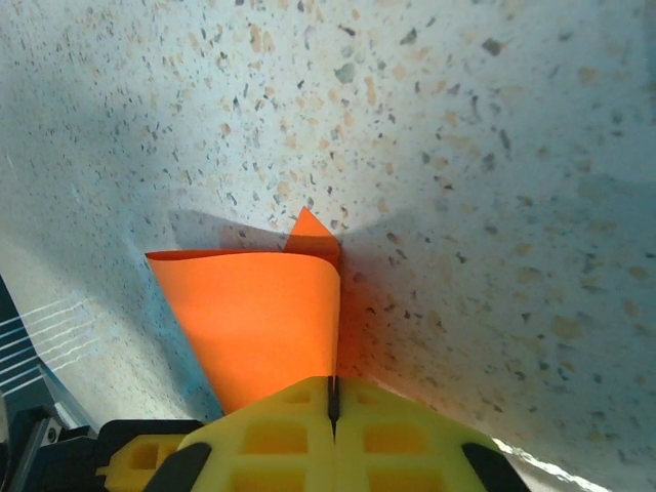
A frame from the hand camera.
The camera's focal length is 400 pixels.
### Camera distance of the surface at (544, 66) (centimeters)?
About 5.4 cm.

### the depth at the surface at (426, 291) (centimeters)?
About 8.1 cm.

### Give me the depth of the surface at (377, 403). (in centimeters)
7.6 cm from the camera.

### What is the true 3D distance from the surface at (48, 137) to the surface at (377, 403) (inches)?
Roughly 8.7 in in a straight line.

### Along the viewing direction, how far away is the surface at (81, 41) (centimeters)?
14.3 cm from the camera.

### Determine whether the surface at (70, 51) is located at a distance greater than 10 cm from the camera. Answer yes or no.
yes

